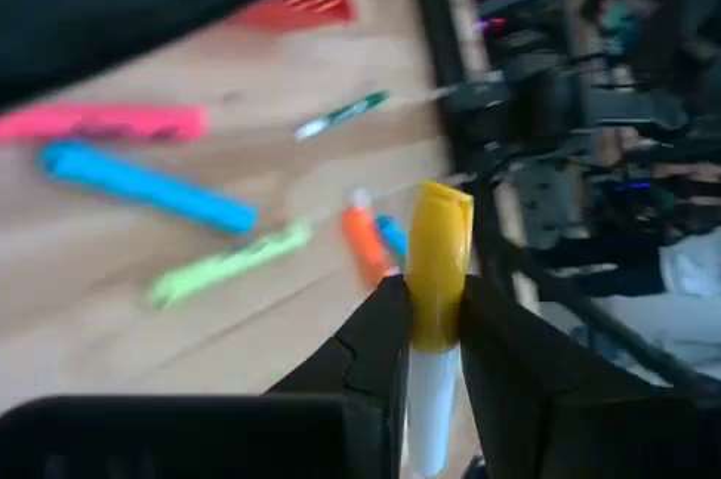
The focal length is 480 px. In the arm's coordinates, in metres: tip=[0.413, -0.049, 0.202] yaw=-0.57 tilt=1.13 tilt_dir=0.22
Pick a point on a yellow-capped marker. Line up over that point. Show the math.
Yellow-capped marker: pixel (440, 234)
Where the gripper would land: (40, 345)
Offset right in the image ≈ -0.016 m, after correcting for the viewing angle (in raw pixels, the point is right of the landing spot)
Offset up in the image ≈ 0.010 m
Image right, in the arm's axes = (cos(yaw), sin(yaw)) = (cos(-0.57), sin(-0.57)) = (0.842, -0.540)
Image up, in the arm's axes = (-sin(yaw), cos(yaw)) = (0.540, 0.842)
Move = offset right * image right + offset up * image up = -0.016 * (0.842, -0.540) + 0.010 * (0.540, 0.842) = (-0.008, 0.017) m
New position = tip + move = (0.413, -0.049) + (-0.008, 0.017) = (0.405, -0.032) m
Distance to move = sqrt((-0.008)^2 + 0.017^2) = 0.019 m
Lined up before the move (within 0.02 m)? 0.019 < 0.02, so yes
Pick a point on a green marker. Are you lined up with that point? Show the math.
Green marker: pixel (187, 280)
Where the gripper would land: (40, 345)
Offset right in the image ≈ 0.059 m
Offset up in the image ≈ 0.039 m
Image right, in the arm's axes = (cos(yaw), sin(yaw)) = (cos(-0.57), sin(-0.57)) = (0.842, -0.540)
Image up, in the arm's axes = (-sin(yaw), cos(yaw)) = (0.540, 0.842)
Move = offset right * image right + offset up * image up = 0.059 * (0.842, -0.540) + 0.039 * (0.540, 0.842) = (0.071, 0.001) m
New position = tip + move = (0.413, -0.049) + (0.071, 0.001) = (0.484, -0.048) m
Distance to move = sqrt(0.071^2 + 0.001^2) = 0.071 m
Lined up (within 0.02 m)? 0.071 >= 0.02, so no
